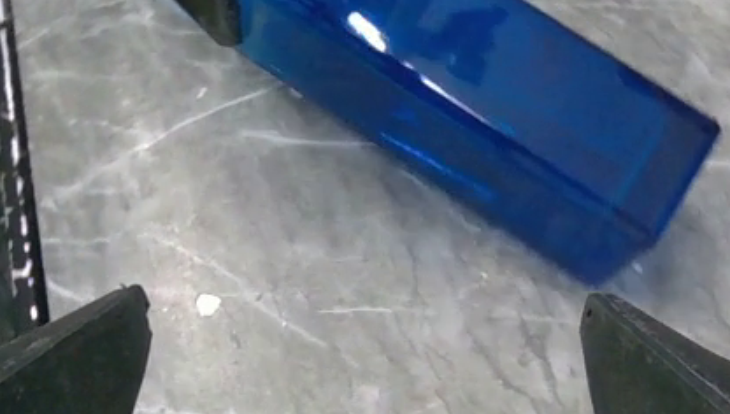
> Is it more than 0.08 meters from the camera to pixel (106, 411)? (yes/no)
yes
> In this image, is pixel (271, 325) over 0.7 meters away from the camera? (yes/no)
no
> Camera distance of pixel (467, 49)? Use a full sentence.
The photo places pixel (467, 49) at a depth of 0.271 meters.
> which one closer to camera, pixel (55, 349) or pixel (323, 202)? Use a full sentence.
Of the two, pixel (55, 349) and pixel (323, 202), the one nearest the camera is pixel (55, 349).
